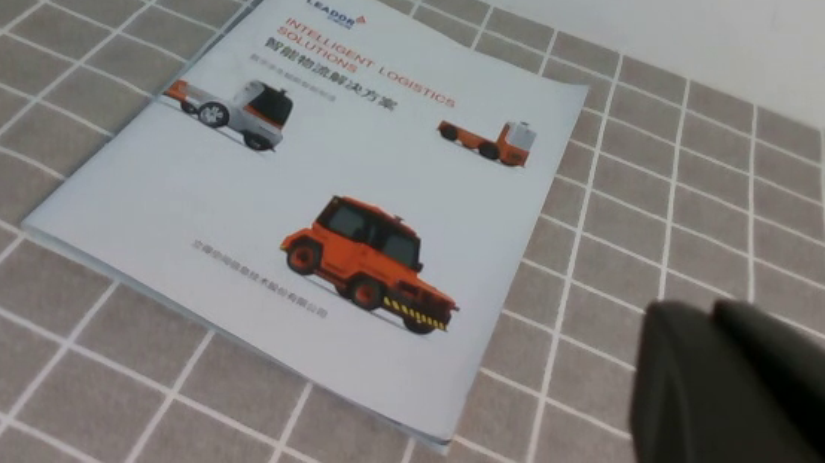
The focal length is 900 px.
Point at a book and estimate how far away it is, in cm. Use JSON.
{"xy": [320, 186], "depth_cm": 48.3}
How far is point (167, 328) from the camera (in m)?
0.398
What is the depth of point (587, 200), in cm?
53.2
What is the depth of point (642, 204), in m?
0.542
